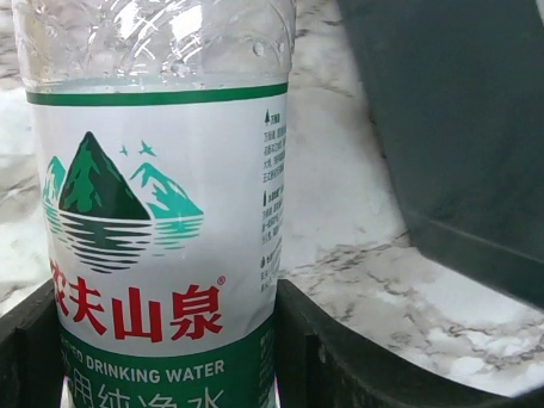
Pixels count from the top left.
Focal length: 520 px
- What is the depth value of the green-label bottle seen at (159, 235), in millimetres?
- About 93 mm from the camera.
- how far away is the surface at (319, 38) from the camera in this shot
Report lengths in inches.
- 10.7 in, roughly.
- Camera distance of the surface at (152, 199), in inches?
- The surface at (152, 199) sits about 3.6 in away.
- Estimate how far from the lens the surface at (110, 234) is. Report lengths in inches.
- Depth: 3.6 in.
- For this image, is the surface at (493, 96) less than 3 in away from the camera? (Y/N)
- N
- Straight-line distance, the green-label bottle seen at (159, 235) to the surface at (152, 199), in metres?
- approx 0.007 m
